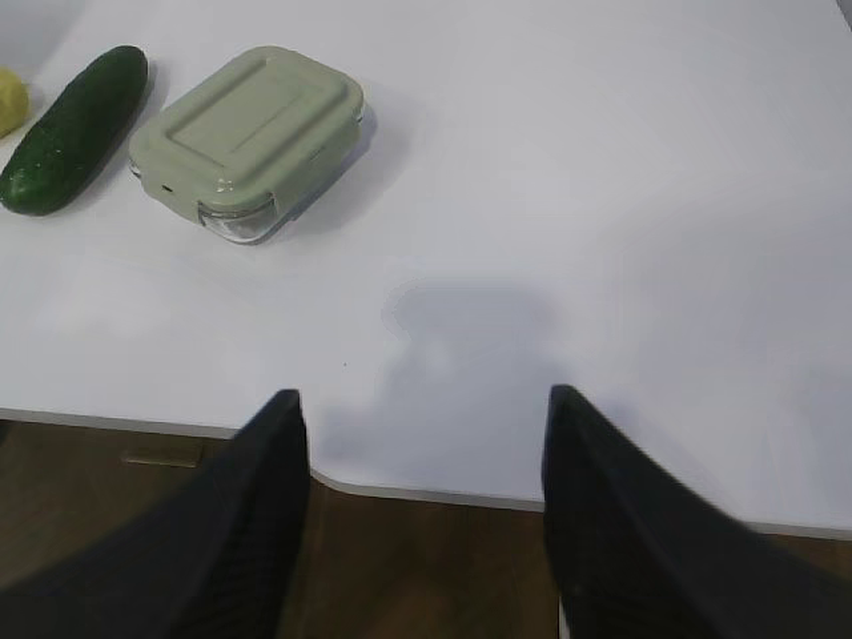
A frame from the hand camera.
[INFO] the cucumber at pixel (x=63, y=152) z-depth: 414 mm
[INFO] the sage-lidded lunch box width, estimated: 138 mm
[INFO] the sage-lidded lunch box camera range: 383 mm
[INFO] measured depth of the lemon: 451 mm
